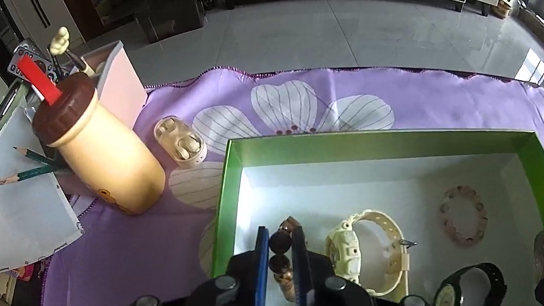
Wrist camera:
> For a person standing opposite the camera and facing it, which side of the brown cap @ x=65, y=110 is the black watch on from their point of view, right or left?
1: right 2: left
2
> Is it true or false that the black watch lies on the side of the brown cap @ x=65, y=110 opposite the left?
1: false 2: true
2
